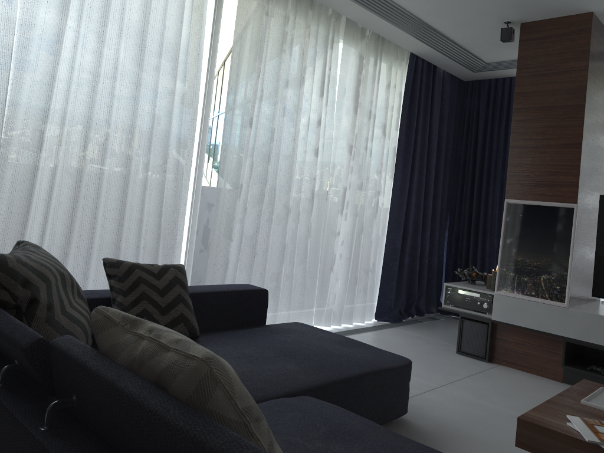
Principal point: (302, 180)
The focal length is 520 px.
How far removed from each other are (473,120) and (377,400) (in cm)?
400

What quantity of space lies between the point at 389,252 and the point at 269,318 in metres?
1.54

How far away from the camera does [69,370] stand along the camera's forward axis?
1.19 meters

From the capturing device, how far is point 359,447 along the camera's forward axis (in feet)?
4.93

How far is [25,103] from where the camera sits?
2.65 m

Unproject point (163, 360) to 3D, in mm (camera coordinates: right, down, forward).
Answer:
(-275, 359, 1035)

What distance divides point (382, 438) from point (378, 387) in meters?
0.76

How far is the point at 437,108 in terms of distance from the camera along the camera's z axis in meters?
5.36

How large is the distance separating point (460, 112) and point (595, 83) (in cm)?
205

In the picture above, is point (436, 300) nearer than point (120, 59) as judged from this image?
No

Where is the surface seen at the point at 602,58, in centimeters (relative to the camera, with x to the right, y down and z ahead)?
(222, -89, 384)

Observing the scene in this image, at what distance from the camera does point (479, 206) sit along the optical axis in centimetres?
553

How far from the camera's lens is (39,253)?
188 cm

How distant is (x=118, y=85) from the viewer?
3.00 metres

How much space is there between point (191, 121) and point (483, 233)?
349 centimetres

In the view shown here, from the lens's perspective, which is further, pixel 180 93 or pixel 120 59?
pixel 180 93

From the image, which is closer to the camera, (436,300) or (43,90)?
(43,90)

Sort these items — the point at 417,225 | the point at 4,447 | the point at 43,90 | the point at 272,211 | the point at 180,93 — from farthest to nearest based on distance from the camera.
1. the point at 417,225
2. the point at 272,211
3. the point at 180,93
4. the point at 43,90
5. the point at 4,447

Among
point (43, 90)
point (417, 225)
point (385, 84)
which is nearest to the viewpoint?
point (43, 90)

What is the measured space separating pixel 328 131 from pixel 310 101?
1.07 feet

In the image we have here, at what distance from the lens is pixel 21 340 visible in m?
1.29

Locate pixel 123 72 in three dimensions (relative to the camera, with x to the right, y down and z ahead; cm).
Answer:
(-103, -62, 302)

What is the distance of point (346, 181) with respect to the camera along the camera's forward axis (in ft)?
14.2
